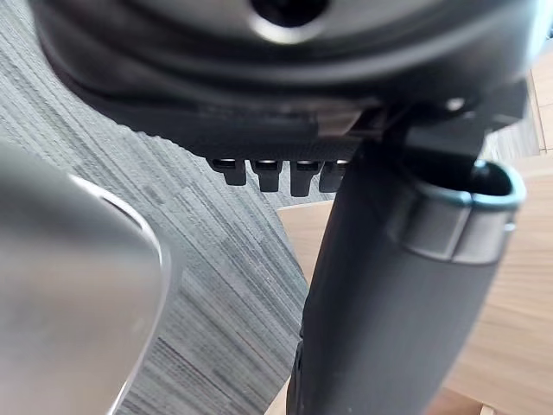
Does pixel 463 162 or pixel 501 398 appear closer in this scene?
pixel 463 162

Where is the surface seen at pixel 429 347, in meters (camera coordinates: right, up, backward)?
(0.027, -0.025, -0.049)

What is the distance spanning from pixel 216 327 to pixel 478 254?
660 mm

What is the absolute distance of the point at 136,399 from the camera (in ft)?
1.700

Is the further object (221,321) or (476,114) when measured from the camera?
(221,321)

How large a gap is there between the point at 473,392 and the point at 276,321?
17.80 inches

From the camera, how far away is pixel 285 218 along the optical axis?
0.650 m

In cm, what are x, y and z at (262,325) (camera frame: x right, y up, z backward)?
(-6.6, -28.7, -69.3)

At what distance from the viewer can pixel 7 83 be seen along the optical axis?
0.401 m

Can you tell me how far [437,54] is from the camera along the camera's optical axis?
0.039m

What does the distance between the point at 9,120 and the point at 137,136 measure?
0.612 ft

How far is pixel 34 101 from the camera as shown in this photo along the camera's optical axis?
423mm

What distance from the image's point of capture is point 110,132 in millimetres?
487

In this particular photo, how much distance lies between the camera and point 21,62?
16.17 inches

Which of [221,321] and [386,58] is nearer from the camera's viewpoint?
[386,58]

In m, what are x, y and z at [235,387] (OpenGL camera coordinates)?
(-0.130, -0.426, -0.648)

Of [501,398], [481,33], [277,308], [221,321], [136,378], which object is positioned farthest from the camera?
[277,308]

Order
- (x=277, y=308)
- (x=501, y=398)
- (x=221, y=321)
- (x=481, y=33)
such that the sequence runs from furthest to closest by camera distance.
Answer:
(x=277, y=308) > (x=221, y=321) > (x=501, y=398) > (x=481, y=33)

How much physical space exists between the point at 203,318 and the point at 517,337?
1.892ft

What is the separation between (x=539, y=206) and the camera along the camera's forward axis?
0.265 metres

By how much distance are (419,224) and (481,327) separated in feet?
1.522

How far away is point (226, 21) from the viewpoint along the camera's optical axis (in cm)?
3.8

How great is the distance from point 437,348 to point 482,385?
559mm
